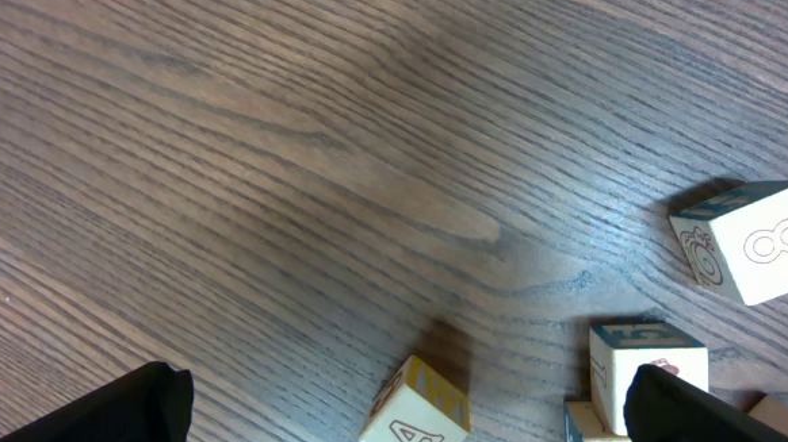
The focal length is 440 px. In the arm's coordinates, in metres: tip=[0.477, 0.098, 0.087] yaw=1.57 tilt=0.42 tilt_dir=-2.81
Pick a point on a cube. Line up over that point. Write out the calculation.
Cube: at (749, 234)
Where the gripper would land: (421, 301)
Offset right in the picture ≈ 0.106 m
Offset up in the picture ≈ 0.033 m
Picture right, in the arm's axes = (cos(yaw), sin(yaw)) = (cos(1.57), sin(1.57)) = (0.001, 1.000)
Picture up, in the arm's axes = (-sin(yaw), cos(yaw)) = (-1.000, 0.001)
Move = offset right × picture right + offset up × picture up = 0.106 × (0.001, 1.000) + 0.033 × (-1.000, 0.001) = (-0.033, 0.106) m
New position = tip + move = (0.477, 0.098) + (-0.033, 0.106) = (0.444, 0.204) m
Distance to move = √((-0.033)² + 0.106²) = 0.111 m
Lined up already (within 0.02 m)? 0.111 ≥ 0.02, so no
